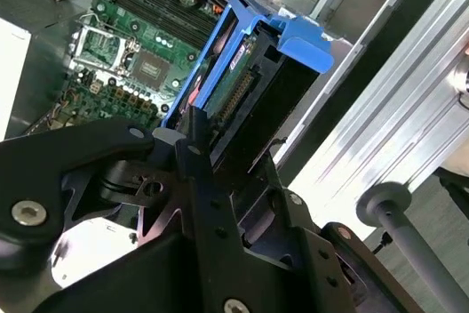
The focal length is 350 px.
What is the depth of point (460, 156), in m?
0.705
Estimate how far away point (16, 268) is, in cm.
6.7
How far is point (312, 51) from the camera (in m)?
0.118
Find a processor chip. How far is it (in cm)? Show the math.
Location: (149, 68)
Opposite edges: (135, 63), (164, 78)
Span in the image = √((164 - 135)² + (78 - 63)²) = 33 px
True span ≈ 4.0 cm
Depth = focal length · true span / span in the image = 350 · 4.0 / 33 = 42.4 cm
